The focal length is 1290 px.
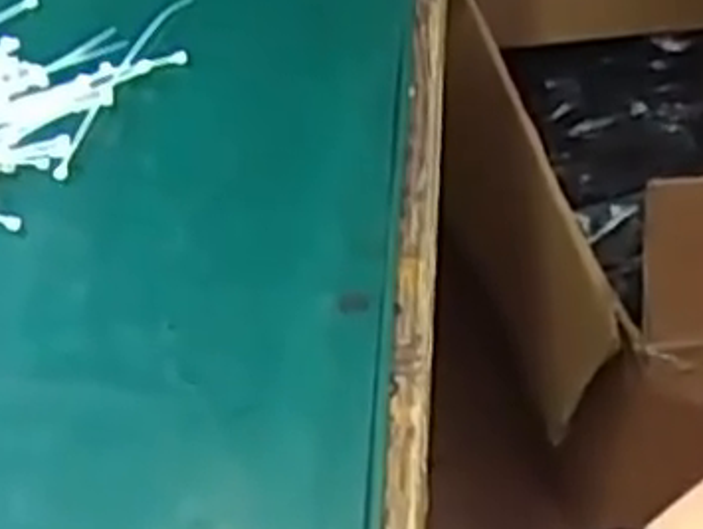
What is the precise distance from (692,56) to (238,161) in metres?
1.079

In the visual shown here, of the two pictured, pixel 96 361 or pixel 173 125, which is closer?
pixel 96 361

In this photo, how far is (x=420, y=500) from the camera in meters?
0.404

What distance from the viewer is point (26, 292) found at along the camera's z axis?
17.81 inches

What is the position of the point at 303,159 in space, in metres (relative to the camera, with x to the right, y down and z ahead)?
(-0.018, -0.041, 0.505)

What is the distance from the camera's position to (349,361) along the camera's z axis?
43.4 cm

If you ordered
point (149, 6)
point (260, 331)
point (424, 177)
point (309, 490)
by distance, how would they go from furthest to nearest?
point (149, 6) → point (424, 177) → point (260, 331) → point (309, 490)

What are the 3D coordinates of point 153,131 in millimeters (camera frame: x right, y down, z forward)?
(-78, -53, 516)

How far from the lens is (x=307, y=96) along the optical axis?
52.2 centimetres

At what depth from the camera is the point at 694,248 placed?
0.995 meters

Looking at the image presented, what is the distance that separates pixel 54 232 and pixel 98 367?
64 mm

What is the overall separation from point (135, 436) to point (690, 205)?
2.148ft

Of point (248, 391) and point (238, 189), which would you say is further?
point (238, 189)

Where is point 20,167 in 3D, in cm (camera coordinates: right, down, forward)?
(-12.3, -3.6, 48.8)

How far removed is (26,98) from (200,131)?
0.069 meters

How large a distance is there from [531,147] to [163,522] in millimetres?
931

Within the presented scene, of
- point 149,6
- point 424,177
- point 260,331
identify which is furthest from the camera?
point 149,6

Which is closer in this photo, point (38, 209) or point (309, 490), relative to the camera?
point (309, 490)

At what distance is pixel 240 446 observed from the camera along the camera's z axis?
0.410m

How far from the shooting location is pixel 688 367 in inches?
40.84

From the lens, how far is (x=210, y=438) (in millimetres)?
413

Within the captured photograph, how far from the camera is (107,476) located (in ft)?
1.335

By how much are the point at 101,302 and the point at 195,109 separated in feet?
0.343
